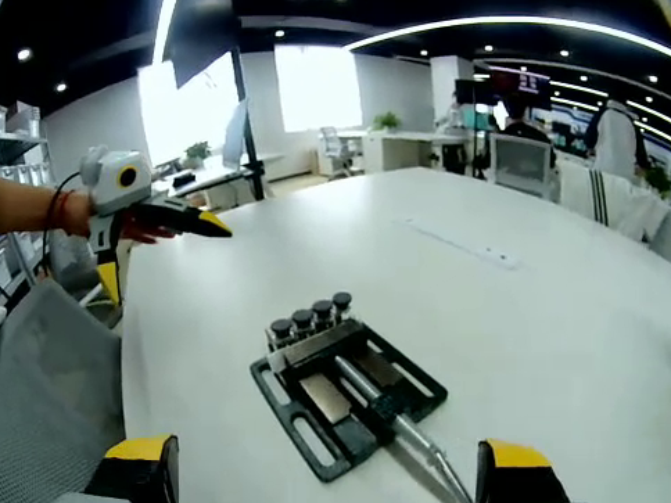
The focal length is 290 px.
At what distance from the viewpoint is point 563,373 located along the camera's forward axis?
0.234 metres

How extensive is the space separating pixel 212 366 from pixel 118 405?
15.5cm

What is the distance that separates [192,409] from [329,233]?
44.4cm

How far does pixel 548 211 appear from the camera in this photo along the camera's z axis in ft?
2.443

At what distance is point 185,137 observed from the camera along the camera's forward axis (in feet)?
12.743

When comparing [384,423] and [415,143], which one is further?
[415,143]

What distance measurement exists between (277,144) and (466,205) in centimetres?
465.9

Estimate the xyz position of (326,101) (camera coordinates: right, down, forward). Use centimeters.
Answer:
(-13.1, -283.6, 502.7)

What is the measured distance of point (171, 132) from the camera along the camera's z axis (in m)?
3.738

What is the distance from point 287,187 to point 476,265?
14.070 feet

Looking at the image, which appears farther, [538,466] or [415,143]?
[415,143]

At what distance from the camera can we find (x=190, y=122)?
3.848 m

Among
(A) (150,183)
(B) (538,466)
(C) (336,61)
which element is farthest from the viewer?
(C) (336,61)

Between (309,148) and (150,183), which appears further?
(309,148)

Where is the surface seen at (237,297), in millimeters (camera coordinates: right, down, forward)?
(-146, 66, 419)

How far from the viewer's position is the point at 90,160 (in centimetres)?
23.6

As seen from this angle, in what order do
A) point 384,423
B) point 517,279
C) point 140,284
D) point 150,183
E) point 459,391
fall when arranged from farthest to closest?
point 140,284, point 517,279, point 150,183, point 459,391, point 384,423

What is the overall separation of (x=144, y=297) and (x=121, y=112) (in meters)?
4.523

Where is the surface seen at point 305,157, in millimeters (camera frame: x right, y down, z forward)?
(-519, -1738, 5178)

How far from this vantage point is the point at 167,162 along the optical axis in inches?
139.86

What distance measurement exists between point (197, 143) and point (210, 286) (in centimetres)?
327.8

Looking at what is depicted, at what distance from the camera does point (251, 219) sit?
2.489 feet

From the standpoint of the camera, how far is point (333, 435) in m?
0.196
